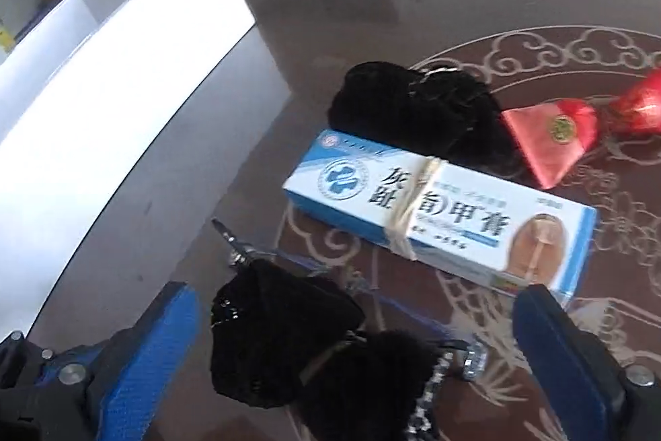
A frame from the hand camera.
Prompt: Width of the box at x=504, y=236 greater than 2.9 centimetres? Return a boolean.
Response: true

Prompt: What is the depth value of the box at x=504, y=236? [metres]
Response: 0.160 metres from the camera.

